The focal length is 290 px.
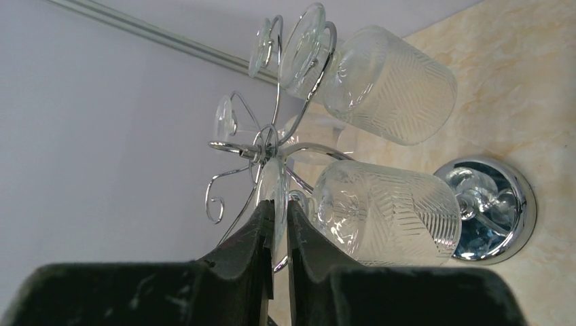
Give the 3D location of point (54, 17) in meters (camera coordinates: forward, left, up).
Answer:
(0.664, 0.536, 0.338)

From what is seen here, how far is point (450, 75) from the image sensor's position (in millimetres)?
211

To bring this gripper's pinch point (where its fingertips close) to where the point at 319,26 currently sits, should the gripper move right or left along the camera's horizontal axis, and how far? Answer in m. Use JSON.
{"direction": "right", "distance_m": 0.022}

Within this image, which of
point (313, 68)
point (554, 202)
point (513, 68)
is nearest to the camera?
point (313, 68)

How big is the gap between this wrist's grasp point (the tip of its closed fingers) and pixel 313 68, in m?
0.085

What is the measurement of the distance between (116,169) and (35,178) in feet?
0.524

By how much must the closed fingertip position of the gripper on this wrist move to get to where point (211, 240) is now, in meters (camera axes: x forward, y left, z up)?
(0.688, 0.215, -0.196)

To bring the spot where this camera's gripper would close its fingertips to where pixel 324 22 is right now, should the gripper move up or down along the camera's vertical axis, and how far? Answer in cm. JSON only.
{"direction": "up", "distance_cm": 10.2}

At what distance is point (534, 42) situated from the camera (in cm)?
38.3

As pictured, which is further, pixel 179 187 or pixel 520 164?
pixel 179 187

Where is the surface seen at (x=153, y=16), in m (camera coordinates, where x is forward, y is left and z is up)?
(0.697, 0.324, 0.356)

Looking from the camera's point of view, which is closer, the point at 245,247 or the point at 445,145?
the point at 245,247

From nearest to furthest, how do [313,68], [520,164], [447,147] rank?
[313,68], [520,164], [447,147]

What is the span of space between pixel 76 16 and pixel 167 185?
0.450 meters

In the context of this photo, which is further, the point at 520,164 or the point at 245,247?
the point at 520,164

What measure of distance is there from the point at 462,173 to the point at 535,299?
0.164m

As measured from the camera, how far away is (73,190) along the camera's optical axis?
68.3 centimetres

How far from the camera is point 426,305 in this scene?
3.1cm

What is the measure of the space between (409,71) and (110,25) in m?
0.788

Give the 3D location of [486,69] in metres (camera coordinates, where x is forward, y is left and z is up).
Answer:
(0.432, -0.294, 0.142)

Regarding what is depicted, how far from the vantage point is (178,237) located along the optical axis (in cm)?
79.5

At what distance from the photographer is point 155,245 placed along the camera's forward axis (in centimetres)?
76.8

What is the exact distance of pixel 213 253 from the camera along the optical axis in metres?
0.082

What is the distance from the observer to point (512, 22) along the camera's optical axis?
0.413m

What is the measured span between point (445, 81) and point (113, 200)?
766mm

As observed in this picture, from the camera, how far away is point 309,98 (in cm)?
17.7

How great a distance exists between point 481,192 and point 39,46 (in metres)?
0.907
